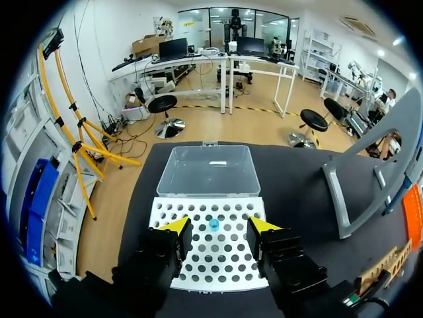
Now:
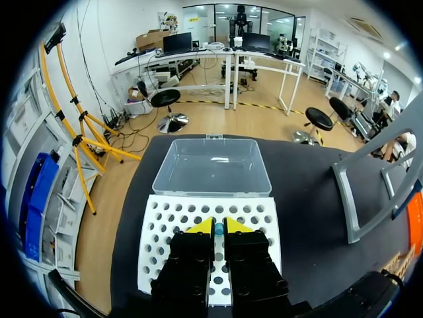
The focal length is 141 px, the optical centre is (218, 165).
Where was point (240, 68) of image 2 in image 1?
[235, 72]
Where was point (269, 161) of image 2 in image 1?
[261, 165]
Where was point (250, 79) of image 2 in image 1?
[245, 82]
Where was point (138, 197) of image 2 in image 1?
[142, 200]
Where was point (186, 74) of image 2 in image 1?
[182, 79]
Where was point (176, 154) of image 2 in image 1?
[176, 160]
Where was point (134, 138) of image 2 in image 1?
[132, 144]
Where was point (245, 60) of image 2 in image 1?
[240, 64]
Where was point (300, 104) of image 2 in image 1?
[295, 106]
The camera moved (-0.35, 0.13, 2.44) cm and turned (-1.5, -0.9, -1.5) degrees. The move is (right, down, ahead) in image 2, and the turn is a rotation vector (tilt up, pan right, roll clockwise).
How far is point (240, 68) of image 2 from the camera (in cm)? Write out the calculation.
Same point in image 1: (235, 72)
Lens distortion: too large to triangulate
Depth ≈ 226.1 cm
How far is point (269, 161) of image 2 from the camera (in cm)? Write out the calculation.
Same point in image 1: (261, 165)
Lens distortion: small
Corrected for the turn = (261, 165) rotated by (1.5, 0.9, 1.5) degrees = (263, 162)
Shift in x = 263 - 269 = -6 px, too small to triangulate
Depth ≈ 23.6 cm
